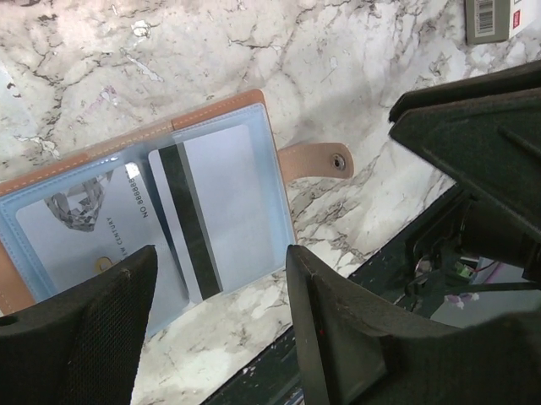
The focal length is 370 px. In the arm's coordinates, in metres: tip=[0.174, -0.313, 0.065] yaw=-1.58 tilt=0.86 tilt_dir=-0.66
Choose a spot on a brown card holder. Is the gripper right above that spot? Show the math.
Brown card holder: pixel (306, 159)
Going straight down, the gripper lands at: (174, 228)
Error right in the image ≈ 0.090 m
Error up in the image ≈ 0.030 m
Image right, in the arm's axes = (cos(yaw), sin(yaw)) = (cos(-1.58), sin(-1.58)) = (-0.009, -1.000)
Image up, in the arm's axes = (-sin(yaw), cos(yaw)) = (1.000, -0.009)
Move = error right * image right + error up * image up = 0.090 * (-0.009, -1.000) + 0.030 * (1.000, -0.009) = (0.029, -0.090) m
Target = tip + move = (0.174, -0.313) + (0.029, -0.090) = (0.203, -0.403) m
Distance to move = sqrt(0.029^2 + (-0.090)^2) = 0.095 m
Lined up (within 0.02 m)? 0.095 >= 0.02, so no
